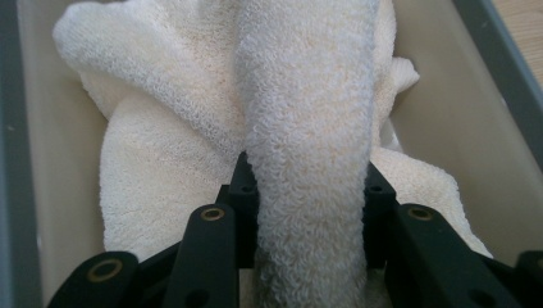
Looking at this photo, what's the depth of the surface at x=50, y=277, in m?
0.092 metres
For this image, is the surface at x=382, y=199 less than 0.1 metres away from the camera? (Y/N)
Y
